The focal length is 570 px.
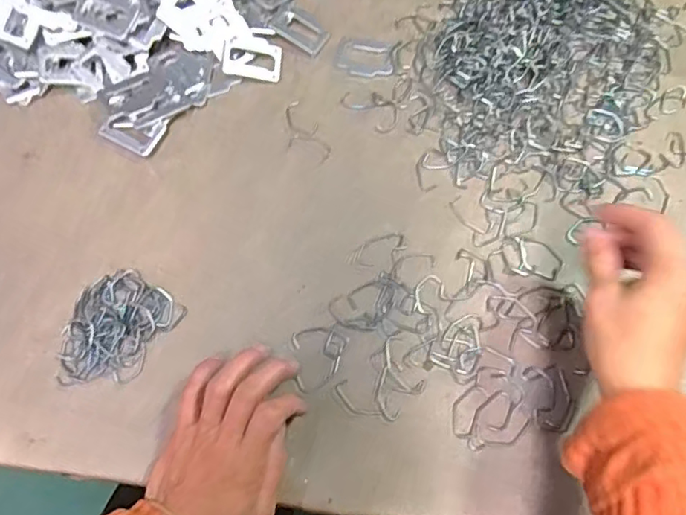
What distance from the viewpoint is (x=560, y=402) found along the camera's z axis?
406mm

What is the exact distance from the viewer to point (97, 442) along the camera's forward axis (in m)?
0.40

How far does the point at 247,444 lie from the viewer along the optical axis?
1.155 ft

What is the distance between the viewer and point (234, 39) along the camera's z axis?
50.2 centimetres

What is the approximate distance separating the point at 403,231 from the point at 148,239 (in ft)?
0.68

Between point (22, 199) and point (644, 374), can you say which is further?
point (22, 199)

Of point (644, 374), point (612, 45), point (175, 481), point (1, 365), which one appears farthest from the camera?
point (612, 45)

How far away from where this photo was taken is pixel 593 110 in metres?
0.49

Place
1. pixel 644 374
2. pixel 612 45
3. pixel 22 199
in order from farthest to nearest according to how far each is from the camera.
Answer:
pixel 612 45
pixel 22 199
pixel 644 374

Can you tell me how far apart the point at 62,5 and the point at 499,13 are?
1.262 feet

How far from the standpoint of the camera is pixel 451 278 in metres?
0.44

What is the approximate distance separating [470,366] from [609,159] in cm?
21.4

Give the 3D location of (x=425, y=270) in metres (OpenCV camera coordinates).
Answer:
(0.064, 0.010, 0.441)

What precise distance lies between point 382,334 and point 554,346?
0.421 feet

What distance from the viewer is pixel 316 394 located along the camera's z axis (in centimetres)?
40.9

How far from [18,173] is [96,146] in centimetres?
6.7

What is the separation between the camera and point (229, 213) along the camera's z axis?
0.46 meters

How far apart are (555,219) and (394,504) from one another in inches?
9.86

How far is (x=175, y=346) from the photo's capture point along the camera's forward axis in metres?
0.42

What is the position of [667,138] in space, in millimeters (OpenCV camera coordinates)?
(277, -102, 484)

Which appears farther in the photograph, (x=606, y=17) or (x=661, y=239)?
(x=606, y=17)

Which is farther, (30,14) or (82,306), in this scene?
(30,14)

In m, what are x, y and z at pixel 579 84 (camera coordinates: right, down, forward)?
(0.208, -0.152, 0.499)
